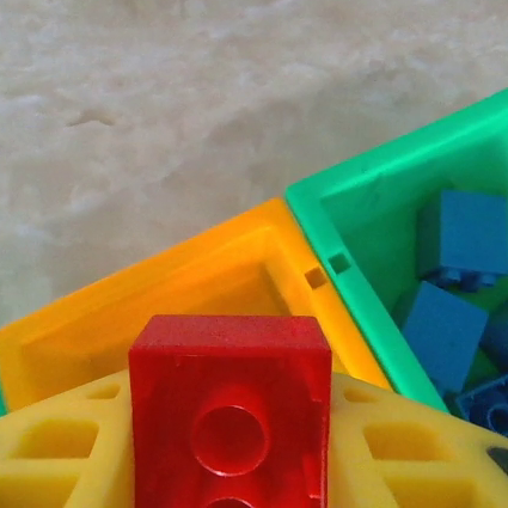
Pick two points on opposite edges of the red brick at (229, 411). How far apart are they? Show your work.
Actual span ≈ 2.9 cm
Edge pixels: (133, 411), (329, 411)
Span in pixels = 329 - 133 = 196 px
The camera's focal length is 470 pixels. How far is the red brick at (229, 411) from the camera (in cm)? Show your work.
Depth = focal length · actual span / span in pixels = 470 · 2.9 / 196 = 7.0 cm
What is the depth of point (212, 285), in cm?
21.8
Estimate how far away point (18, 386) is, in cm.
16.2
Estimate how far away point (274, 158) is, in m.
0.273
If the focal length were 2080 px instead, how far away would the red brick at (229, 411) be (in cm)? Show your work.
Depth = focal length · actual span / span in pixels = 2080 · 2.9 / 196 = 30.8 cm
